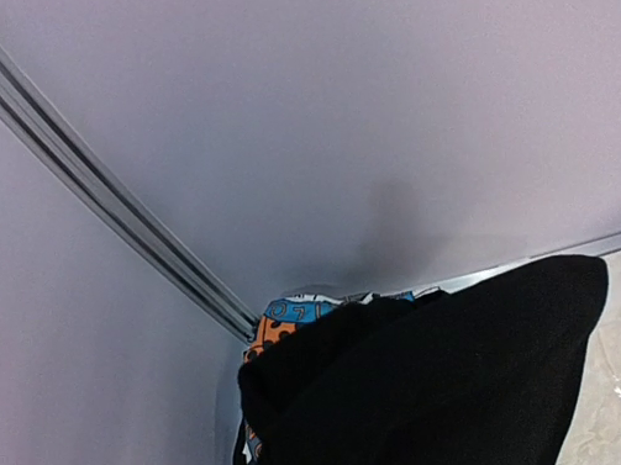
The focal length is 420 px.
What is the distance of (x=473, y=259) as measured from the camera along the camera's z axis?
0.49 m

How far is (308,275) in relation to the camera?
0.52 metres

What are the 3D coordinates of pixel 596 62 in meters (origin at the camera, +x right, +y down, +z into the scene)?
(0.245, -0.146, 0.283)

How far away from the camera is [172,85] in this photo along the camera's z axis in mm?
316

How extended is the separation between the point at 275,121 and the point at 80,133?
0.18 meters

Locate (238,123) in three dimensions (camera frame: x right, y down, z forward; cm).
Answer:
(-6.1, -9.3, 34.8)

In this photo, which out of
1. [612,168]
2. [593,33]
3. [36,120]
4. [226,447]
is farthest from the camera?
[226,447]

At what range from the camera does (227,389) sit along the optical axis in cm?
53.4

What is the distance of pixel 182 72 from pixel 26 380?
0.27 m

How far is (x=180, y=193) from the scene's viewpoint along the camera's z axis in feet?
1.35

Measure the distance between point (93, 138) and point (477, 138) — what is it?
0.35 m

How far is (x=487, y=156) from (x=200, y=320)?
39.1cm

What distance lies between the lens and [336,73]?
12.24 inches

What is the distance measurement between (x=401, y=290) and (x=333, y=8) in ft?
1.24

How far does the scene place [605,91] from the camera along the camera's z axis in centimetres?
30.3

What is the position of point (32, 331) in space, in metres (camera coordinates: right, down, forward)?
(-0.225, 0.079, 0.283)

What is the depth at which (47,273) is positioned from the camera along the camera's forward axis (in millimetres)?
315

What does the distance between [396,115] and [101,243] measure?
308mm

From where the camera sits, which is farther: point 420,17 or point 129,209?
point 129,209

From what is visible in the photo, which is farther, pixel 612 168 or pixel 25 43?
pixel 612 168

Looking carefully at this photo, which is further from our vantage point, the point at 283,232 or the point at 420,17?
the point at 283,232

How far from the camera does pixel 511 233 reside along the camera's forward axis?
0.45m

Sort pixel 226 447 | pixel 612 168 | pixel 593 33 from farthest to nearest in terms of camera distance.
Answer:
pixel 226 447
pixel 612 168
pixel 593 33
